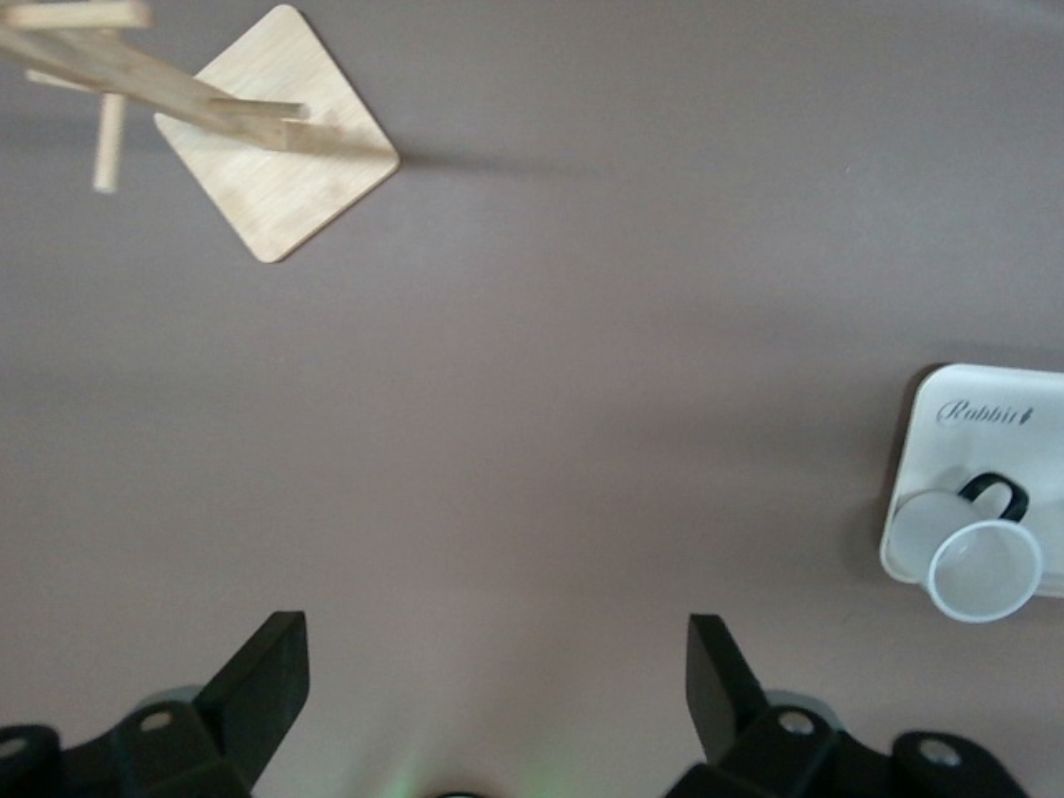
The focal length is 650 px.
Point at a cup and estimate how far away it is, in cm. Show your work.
Position in the image: (976, 564)
Endpoints: (949, 493), (990, 621)
Size in pixels = sqrt((990 - 949)**2 + (621 - 493)**2) = 134 px
Actual size ~ 11.4 cm
Depth = focal length * actual size / size in pixels = 650 * 11.4 / 134 = 55.3 cm
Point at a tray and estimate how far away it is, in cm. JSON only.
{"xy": [981, 416], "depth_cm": 60.5}
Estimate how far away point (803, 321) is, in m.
0.594
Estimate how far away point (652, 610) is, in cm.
66.6
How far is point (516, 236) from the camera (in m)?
0.584
